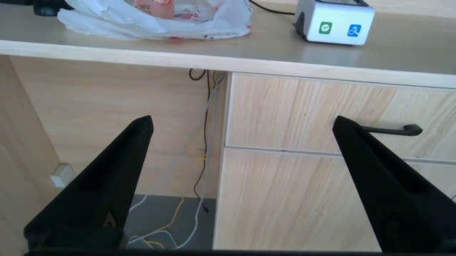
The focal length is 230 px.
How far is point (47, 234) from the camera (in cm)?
6.2
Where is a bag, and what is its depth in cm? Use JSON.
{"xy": [221, 15], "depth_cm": 32.0}
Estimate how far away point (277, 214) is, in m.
0.50
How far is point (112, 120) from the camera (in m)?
0.92
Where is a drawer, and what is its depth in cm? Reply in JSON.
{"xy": [286, 109], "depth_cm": 33.9}
